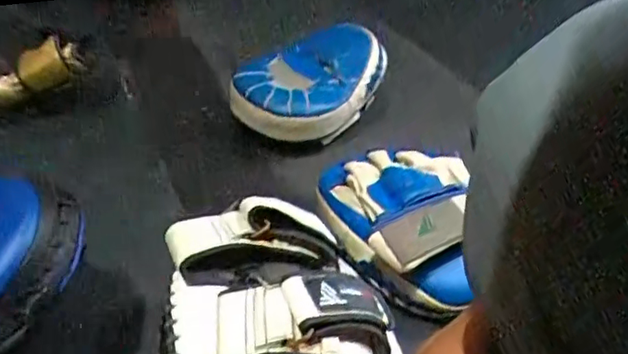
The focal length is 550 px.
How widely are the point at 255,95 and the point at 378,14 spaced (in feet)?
0.752

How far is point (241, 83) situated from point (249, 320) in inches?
19.82

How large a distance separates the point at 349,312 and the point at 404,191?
0.774 ft

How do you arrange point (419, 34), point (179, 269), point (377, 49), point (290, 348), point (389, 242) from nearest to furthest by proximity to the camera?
point (290, 348)
point (179, 269)
point (389, 242)
point (377, 49)
point (419, 34)

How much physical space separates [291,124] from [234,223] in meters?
0.344

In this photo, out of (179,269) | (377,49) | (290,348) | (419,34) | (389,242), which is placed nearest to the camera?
(290,348)

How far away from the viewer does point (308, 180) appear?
3.092 feet

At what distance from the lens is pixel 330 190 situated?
25.51 inches

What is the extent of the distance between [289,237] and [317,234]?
0.028 metres

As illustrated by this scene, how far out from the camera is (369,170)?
2.181 ft

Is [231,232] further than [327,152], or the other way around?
[327,152]

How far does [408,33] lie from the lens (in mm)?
952

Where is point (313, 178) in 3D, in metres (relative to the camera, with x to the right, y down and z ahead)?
(-0.001, 0.003, 0.953)

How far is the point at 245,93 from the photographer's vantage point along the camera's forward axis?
0.849 m

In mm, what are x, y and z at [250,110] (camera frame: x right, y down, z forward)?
(-95, -100, 818)

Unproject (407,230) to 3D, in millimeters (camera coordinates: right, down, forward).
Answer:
(95, 54, 559)

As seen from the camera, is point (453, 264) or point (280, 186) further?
point (280, 186)

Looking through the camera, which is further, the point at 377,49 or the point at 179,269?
the point at 377,49

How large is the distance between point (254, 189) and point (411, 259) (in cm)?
41.3

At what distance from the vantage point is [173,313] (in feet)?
1.531

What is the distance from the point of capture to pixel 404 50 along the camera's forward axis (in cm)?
95.0

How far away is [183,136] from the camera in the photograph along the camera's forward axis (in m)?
0.698

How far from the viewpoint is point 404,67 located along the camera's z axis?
3.170 feet
